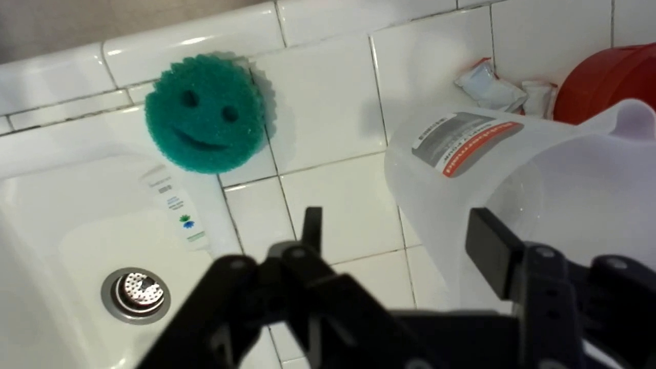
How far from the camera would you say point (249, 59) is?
About 13.2 in.

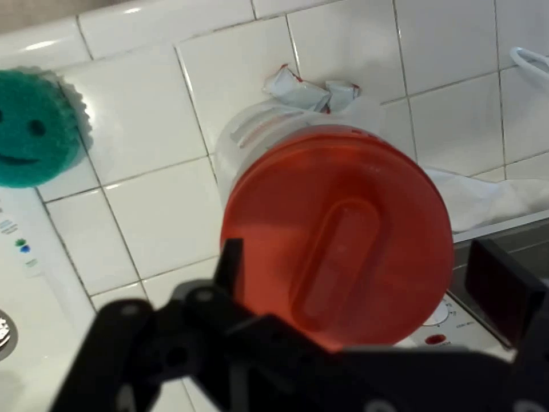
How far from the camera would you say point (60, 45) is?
About 14.8 in.

